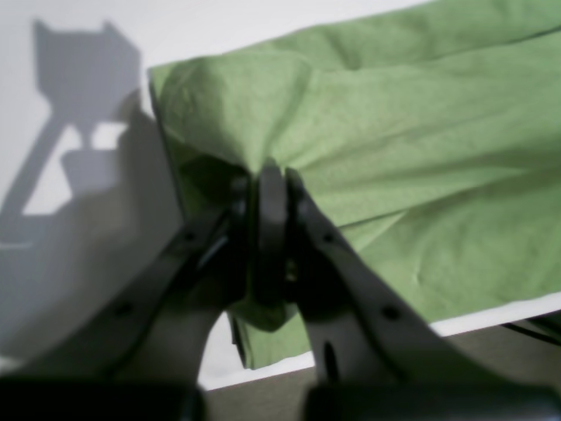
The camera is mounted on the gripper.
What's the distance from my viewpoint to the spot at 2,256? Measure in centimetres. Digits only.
16.7

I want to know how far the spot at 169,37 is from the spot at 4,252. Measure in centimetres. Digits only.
14.6

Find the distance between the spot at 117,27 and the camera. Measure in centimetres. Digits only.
14.7

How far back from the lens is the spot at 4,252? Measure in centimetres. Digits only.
16.7

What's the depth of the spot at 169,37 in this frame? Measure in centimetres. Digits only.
15.1

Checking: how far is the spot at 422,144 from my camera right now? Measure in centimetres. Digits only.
17.0

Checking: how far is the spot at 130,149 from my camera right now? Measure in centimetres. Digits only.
16.2

